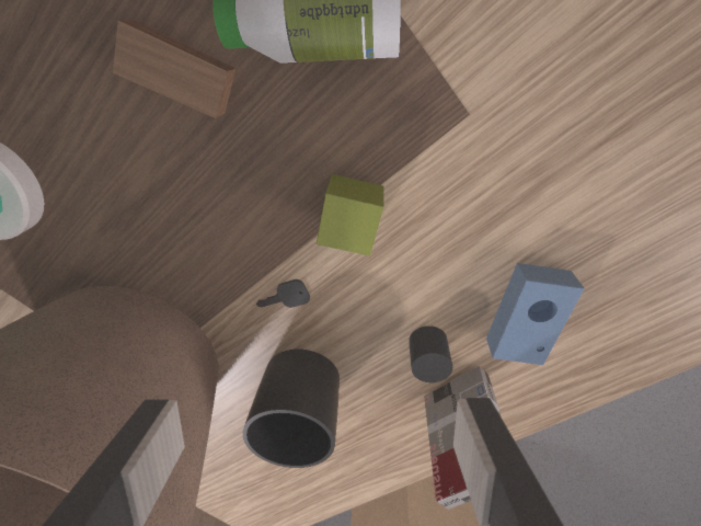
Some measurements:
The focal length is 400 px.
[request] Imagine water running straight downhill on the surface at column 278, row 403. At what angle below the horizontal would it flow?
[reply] 90°.
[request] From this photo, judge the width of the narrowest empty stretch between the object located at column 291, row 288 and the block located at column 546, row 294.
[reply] 0.178 meters.
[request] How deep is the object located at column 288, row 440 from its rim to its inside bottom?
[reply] 0.077 meters.
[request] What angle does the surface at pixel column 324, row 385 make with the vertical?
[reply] 2°.
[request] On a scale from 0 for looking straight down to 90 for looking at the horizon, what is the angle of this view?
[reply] 32°.
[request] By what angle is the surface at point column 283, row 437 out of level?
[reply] 88°.
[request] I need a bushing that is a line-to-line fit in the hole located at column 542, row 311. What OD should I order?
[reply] 0.024 meters.
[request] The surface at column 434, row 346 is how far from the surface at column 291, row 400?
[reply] 0.139 meters.
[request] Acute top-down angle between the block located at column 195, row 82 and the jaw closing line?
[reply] 24°.
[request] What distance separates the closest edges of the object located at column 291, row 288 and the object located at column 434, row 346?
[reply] 0.108 meters.
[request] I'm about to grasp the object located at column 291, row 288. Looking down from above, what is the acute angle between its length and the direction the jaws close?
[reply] 21°.
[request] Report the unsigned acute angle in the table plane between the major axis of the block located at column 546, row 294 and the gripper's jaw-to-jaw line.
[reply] 83°.
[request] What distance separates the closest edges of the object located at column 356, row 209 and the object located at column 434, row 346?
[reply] 0.117 meters.
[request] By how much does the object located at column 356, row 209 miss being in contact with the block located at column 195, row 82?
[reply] 0.091 meters.
